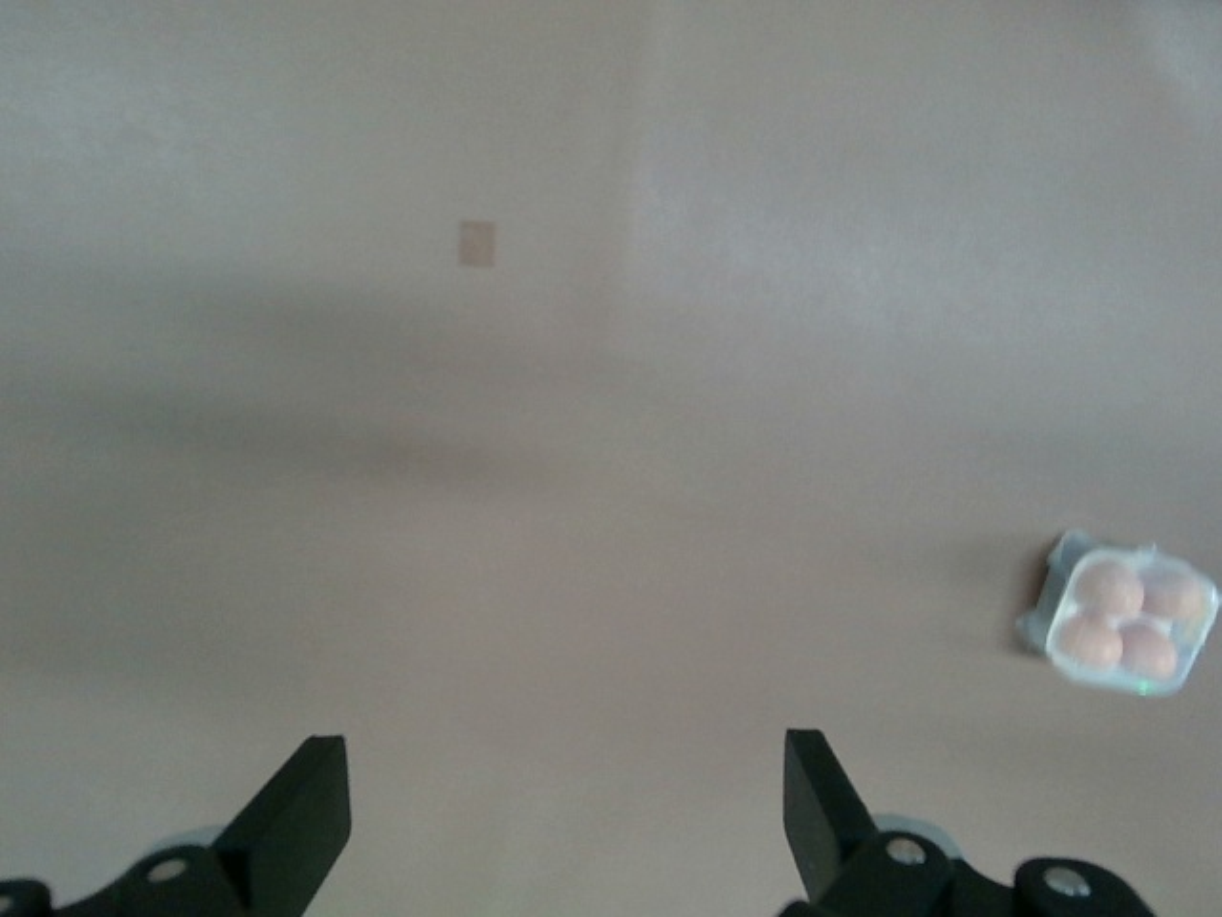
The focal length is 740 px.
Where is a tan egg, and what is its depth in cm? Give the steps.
Location: (1110, 587)
Endpoints: (1101, 612), (1120, 564)
Apparent span = sqrt((1120 - 1101)**2 + (612 - 564)**2) = 52 px
Actual span ~ 3.9 cm
Distance from the camera = focal length * actual span / apparent span = 740 * 3.9 / 52 = 55.5 cm
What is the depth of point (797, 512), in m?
0.567
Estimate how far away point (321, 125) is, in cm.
47.8
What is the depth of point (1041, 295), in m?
0.532
